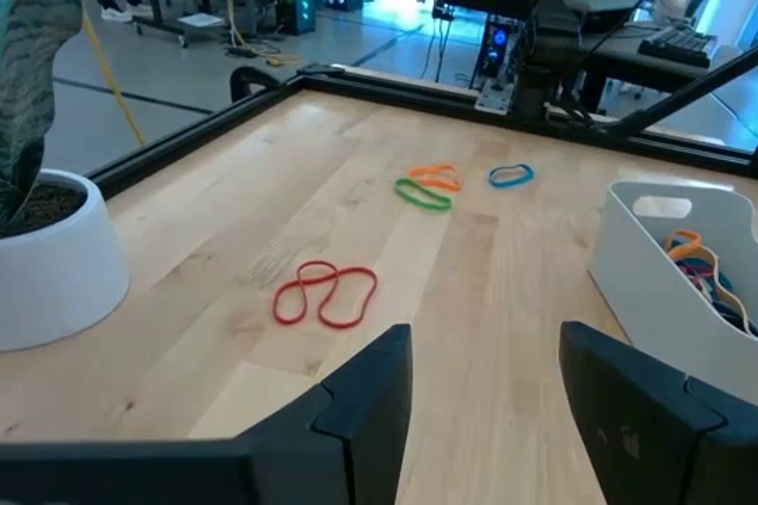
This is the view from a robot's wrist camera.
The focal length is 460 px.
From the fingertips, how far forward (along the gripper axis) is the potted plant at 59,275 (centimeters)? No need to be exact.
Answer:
14 centimeters
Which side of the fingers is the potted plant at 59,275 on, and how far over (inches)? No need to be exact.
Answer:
left by 9 inches
